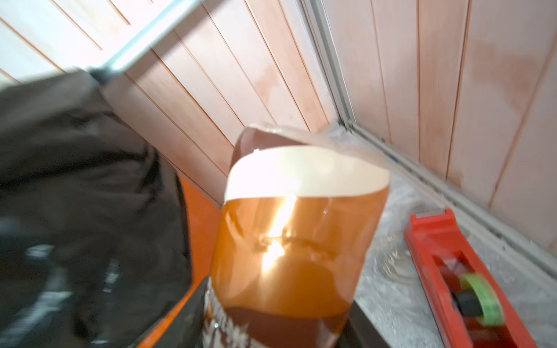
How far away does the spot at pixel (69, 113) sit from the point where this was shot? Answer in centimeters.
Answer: 18.6 centimeters
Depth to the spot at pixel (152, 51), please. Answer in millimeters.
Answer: 361 millimeters
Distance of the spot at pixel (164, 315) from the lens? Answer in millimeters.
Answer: 227 millimeters
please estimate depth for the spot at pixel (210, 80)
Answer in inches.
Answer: 16.6 inches
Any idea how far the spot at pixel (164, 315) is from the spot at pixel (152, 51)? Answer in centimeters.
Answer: 39.9 centimeters
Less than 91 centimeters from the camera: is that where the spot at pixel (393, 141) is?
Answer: yes
